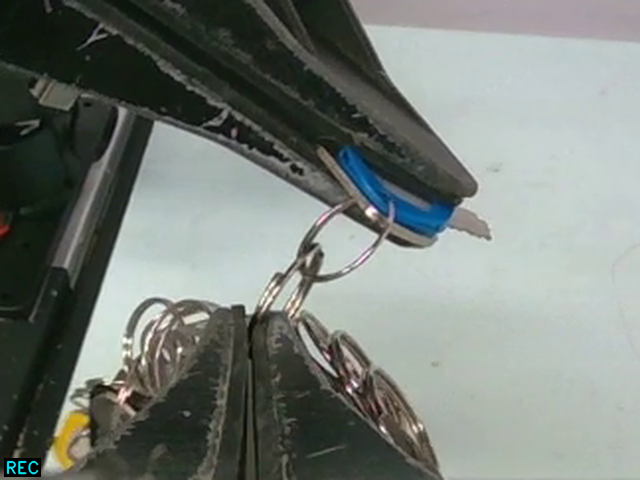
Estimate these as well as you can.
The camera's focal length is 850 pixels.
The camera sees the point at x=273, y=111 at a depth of 14.2 centimeters.
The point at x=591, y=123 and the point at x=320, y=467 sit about 58.7 centimeters from each other.
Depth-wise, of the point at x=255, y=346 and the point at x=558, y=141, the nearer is the point at x=255, y=346.
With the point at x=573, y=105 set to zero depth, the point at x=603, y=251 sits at -10.3 centimeters.
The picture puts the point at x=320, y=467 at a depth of 8.0 centimeters.
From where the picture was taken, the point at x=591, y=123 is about 62.5 centimeters away.
